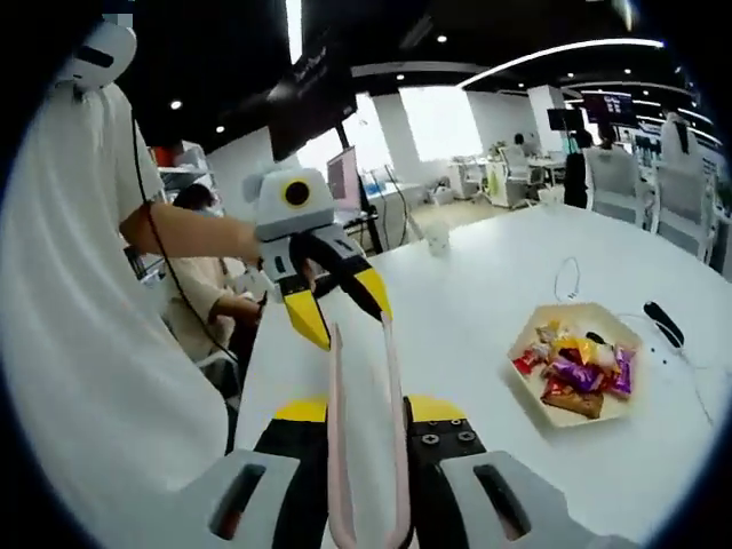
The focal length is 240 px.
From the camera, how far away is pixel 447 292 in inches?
17.82

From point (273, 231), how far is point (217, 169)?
472.7 cm

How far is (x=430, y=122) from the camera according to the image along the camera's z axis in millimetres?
4071

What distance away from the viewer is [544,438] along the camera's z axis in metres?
0.161

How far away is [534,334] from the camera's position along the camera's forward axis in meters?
0.276

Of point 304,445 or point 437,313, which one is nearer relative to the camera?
point 304,445

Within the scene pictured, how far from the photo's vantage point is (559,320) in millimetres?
271

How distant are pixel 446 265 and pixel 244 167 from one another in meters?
4.430

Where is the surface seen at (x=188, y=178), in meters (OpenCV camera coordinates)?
(-2.159, -1.259, 2.100)

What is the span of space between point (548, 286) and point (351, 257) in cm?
39.0

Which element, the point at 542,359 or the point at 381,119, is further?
the point at 381,119

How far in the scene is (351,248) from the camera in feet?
0.708

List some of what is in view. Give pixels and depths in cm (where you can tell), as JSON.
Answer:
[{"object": "table", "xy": [482, 297], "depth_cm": 40.5}, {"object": "white cup", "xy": [437, 239], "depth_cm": 59.5}, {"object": "thin cable", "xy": [566, 281]}, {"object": "shallow cream-coloured tray", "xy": [623, 331]}]

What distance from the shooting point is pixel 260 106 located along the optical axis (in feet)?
9.491

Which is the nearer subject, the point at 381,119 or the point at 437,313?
the point at 437,313

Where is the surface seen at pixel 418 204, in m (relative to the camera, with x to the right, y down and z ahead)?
(1.023, -1.652, 4.749)

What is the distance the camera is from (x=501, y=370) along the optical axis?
0.861ft

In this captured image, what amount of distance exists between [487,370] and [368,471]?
0.190 meters
